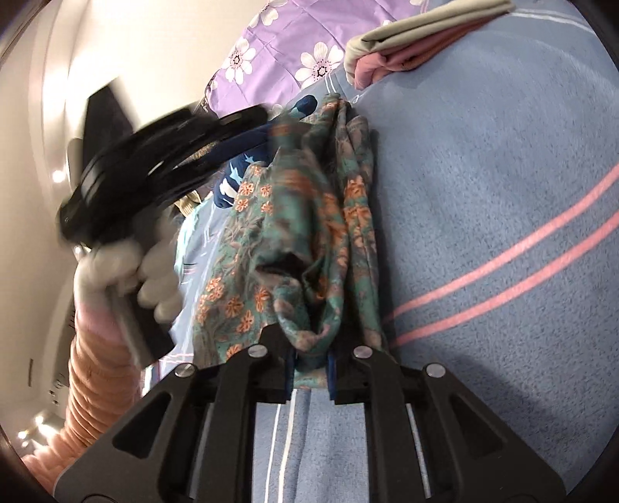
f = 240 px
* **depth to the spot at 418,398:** 63 mm.
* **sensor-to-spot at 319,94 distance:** 513 mm.
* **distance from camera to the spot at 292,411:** 113 mm.
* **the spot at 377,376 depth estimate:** 67 mm.
